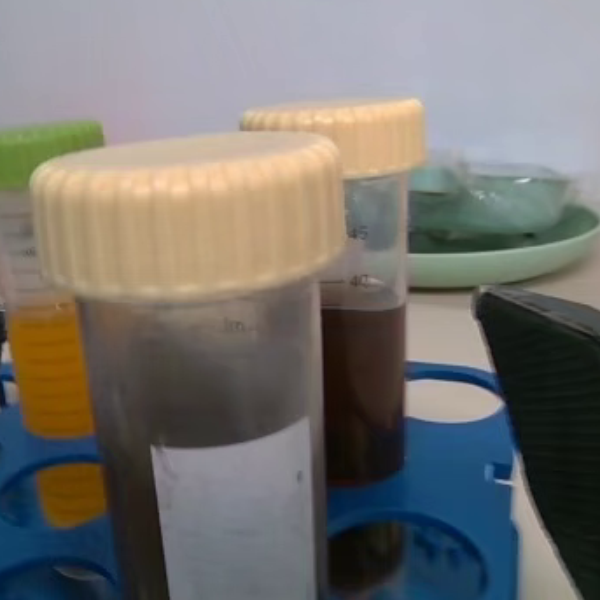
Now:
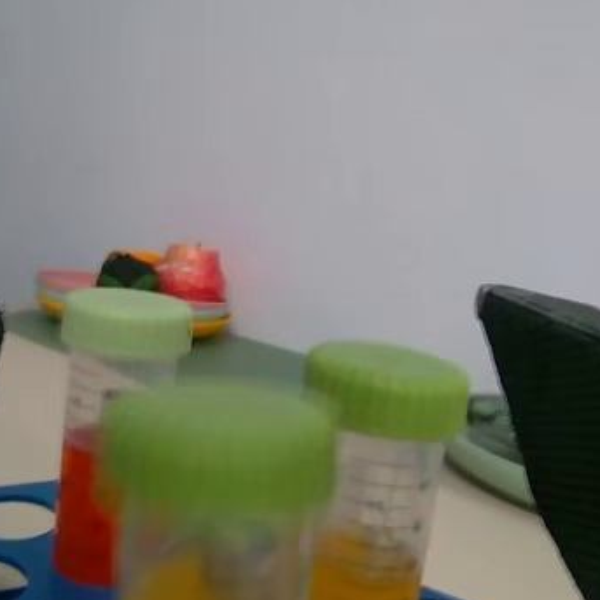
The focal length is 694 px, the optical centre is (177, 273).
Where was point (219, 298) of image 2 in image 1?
hidden
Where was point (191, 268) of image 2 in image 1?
hidden
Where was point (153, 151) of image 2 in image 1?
[8, 44]
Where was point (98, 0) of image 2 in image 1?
out of view
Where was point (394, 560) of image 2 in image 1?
moved
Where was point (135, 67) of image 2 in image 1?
out of view
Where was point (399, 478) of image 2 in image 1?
moved
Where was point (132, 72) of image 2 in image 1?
out of view
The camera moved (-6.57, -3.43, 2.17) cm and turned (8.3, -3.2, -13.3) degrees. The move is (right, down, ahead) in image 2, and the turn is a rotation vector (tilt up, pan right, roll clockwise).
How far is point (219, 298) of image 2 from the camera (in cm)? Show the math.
Same point in image 1: hidden, so can't triangulate
Depth by eye ~ 72.6 cm
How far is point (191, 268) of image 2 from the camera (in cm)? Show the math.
Same point in image 1: hidden, so can't triangulate
Depth by eye ~ 70.9 cm
